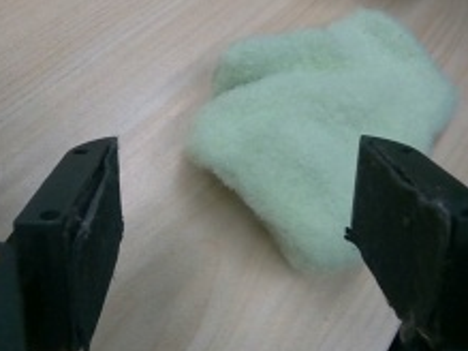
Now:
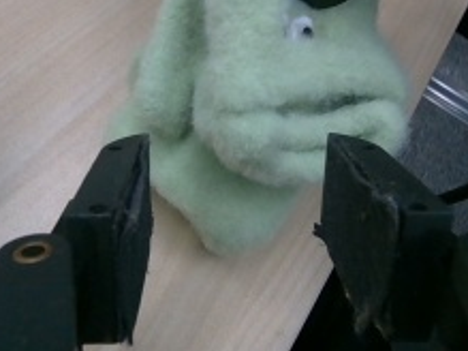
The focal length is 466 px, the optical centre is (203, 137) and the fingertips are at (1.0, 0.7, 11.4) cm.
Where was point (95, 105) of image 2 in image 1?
[172, 101]
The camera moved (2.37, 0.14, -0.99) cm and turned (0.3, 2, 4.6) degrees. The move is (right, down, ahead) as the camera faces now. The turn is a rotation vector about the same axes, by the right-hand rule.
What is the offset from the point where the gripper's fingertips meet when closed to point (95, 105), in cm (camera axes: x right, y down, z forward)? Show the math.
Match in image 1: (172, 101)
Lens distortion: small
With the camera's turn undone = (172, 101) rotated by (-0.3, -2, -4.6) degrees = (153, 107)
Shift in x = 153 - 95 = 58 px
Pixels from centre = 153 - 203 = -50 px
Depth = (focal length × move right - pixels from centre × move ahead) / shift = (466 × 2.37 - (-50) × (-0.99)) / 58 = (1104.42 - 49.5) / 58 = 1054.92 / 58 = 18.2 cm
Right of the camera = (x - centre x) × depth / focal length = (95 - 203) × 18.2 / 466 = -4.2 cm
Down from the camera = (y - centre y) × depth / focal length = (105 - 137) × 18.2 / 466 = -1.2 cm
Offset = (right, down, depth) - fingertips = (-4.2, -1.2, 18.2) - (1.0, 0.7, 11.4) = (-5.2, -1.9, 6.8) cm
Between the fingers? no
